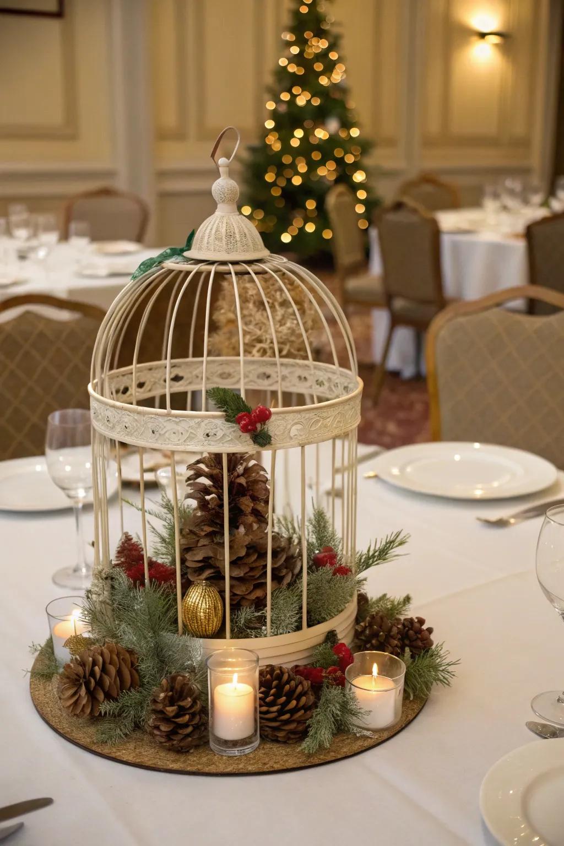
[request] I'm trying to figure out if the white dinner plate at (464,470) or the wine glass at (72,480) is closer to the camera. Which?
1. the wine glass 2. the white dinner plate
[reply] 1
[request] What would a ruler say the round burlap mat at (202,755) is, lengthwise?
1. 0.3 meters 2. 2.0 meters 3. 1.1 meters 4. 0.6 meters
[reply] 1
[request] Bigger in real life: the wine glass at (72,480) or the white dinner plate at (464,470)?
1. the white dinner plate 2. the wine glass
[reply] 1
